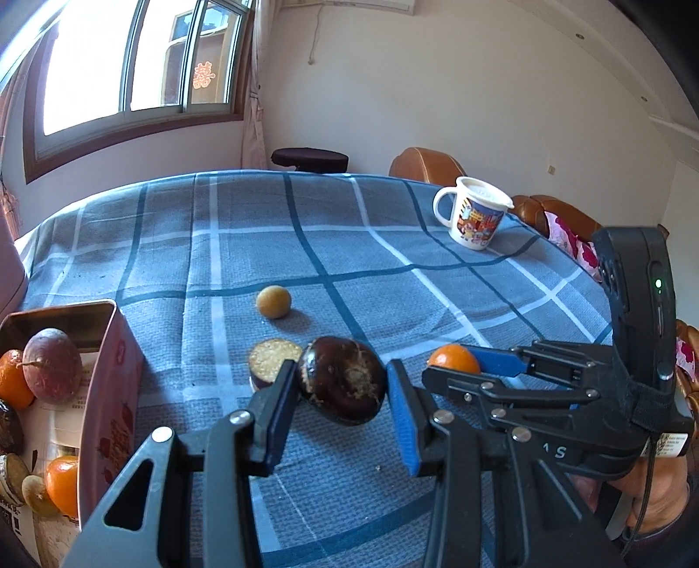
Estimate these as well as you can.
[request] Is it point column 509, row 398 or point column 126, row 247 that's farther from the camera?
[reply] That would be point column 126, row 247.
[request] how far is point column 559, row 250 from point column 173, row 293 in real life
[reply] I get 55.6 centimetres.
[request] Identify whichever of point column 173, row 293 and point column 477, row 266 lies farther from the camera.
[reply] Point column 477, row 266 lies farther out.
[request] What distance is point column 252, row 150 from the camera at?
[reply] It's about 196.6 centimetres away.
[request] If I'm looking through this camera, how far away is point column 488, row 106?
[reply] It's about 167.0 centimetres away.
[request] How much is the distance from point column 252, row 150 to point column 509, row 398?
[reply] Around 244.2 centimetres, point to point.
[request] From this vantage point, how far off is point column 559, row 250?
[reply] Around 34.5 centimetres.
